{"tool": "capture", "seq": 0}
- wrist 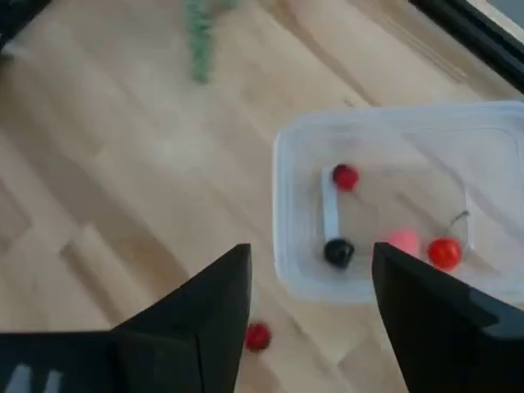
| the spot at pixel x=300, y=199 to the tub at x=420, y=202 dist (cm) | 10 |
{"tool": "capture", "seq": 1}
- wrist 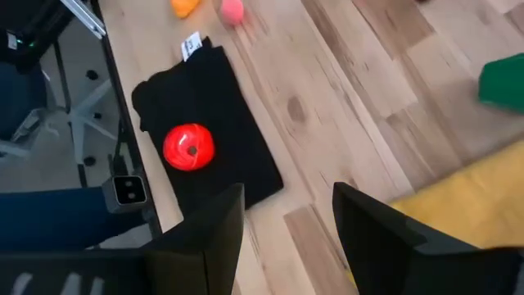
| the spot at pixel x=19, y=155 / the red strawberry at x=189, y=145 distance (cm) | 163 |
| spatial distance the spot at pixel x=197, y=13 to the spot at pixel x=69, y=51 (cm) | 228 |
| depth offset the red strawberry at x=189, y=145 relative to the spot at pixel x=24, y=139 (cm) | -110 |
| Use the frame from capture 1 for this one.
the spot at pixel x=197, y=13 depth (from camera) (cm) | 39 |
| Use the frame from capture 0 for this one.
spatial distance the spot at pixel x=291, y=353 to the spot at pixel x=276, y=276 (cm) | 7 |
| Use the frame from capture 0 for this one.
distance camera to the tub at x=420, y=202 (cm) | 29 |
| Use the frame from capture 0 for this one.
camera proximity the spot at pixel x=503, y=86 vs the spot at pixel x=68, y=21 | spot at pixel x=503, y=86 |
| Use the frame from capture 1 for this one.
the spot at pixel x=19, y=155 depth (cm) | 139 |
